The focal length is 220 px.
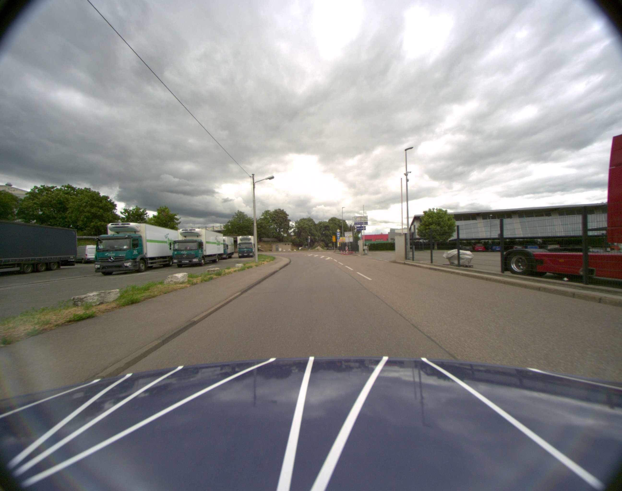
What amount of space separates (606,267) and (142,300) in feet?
41.9

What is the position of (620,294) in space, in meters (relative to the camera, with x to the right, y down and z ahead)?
(7.46, 1.11, 5.28)

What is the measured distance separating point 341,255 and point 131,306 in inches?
1100

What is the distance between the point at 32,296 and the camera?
889 centimetres

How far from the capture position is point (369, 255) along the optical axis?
28.2 metres

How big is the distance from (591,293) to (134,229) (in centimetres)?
2415

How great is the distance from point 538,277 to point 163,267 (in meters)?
28.4

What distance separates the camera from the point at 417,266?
1404 cm

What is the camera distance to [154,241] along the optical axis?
1938cm

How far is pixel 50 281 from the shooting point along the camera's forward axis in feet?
47.1

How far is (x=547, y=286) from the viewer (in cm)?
658

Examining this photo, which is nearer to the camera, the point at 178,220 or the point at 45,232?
the point at 45,232

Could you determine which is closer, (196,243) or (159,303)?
(159,303)

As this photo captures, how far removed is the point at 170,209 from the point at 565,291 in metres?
62.7

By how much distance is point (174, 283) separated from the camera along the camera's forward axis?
28.6 feet

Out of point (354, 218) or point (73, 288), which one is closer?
point (73, 288)

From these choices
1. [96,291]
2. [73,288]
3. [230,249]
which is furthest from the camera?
[230,249]

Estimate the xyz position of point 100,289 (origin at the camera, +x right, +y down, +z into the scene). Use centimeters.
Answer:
(-961, 189, 993)

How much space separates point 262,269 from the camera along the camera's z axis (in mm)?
16722

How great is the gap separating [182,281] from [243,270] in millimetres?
5919

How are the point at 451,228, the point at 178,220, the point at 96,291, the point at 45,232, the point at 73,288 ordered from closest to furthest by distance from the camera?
the point at 96,291
the point at 73,288
the point at 45,232
the point at 451,228
the point at 178,220

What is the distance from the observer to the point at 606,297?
525 cm

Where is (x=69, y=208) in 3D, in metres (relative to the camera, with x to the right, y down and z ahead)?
(-50.09, -8.09, 45.08)
